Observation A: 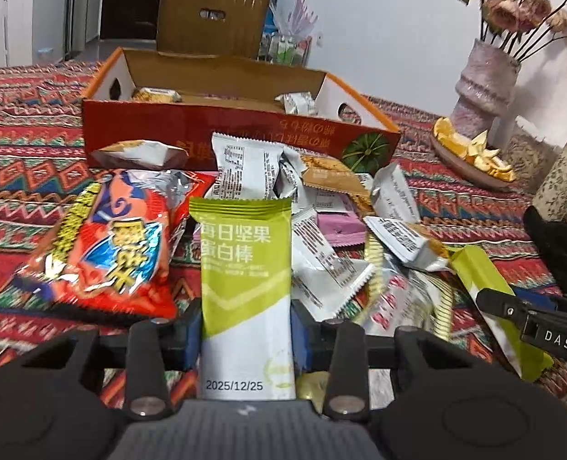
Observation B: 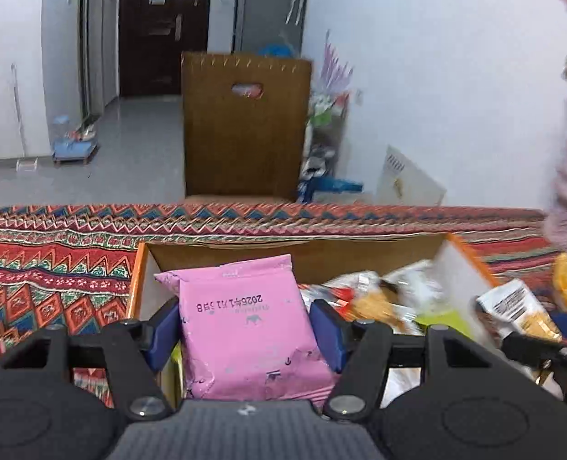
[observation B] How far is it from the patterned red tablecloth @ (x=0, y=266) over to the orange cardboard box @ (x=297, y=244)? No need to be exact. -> 34 cm
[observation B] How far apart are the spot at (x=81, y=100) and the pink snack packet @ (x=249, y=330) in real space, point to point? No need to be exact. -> 341 cm
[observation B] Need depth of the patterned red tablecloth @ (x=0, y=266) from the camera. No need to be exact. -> 30 cm
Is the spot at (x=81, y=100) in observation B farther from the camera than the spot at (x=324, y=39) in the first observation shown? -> yes
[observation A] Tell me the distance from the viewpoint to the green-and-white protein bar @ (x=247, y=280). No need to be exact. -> 15 cm
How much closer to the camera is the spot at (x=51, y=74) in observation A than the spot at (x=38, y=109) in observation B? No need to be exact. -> 142 cm
